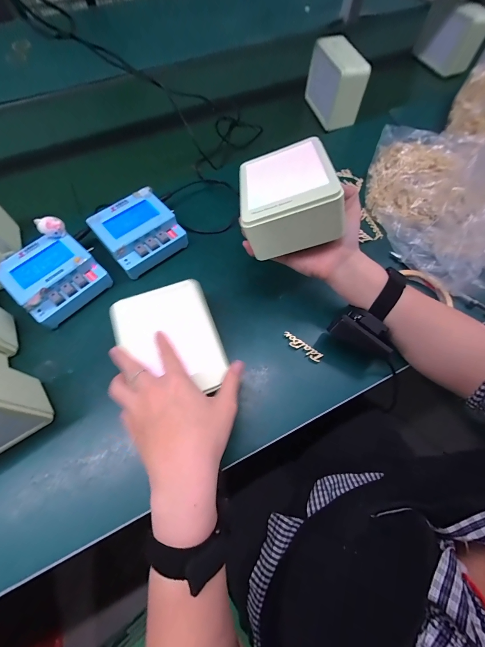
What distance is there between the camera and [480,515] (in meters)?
0.162

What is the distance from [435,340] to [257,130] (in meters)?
0.457

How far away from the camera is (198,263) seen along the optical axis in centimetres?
43.4

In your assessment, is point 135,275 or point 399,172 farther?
point 399,172

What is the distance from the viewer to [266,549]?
37.1cm

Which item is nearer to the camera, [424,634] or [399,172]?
[424,634]

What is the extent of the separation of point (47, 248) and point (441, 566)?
48.1 centimetres

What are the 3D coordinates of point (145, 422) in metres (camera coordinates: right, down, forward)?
(-0.082, 0.083, 0.237)

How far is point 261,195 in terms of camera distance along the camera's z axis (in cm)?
44.2

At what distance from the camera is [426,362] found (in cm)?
33.8

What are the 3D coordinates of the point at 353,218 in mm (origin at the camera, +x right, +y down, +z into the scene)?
(128, -122, 327)

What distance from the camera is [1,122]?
1.716 feet

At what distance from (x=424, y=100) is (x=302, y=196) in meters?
0.849

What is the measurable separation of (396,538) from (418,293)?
25.2cm

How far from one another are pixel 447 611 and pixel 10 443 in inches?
15.45

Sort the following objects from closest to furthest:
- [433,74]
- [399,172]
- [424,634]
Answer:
[424,634], [399,172], [433,74]

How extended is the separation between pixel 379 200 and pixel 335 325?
27.3 cm

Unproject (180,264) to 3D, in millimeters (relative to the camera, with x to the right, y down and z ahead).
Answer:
(-95, -91, 432)

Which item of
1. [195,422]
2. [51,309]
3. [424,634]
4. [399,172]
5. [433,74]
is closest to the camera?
[424,634]

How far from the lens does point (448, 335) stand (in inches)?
12.87

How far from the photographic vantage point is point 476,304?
0.393 m

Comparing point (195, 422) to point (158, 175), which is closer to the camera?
point (195, 422)

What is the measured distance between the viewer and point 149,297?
33.5cm
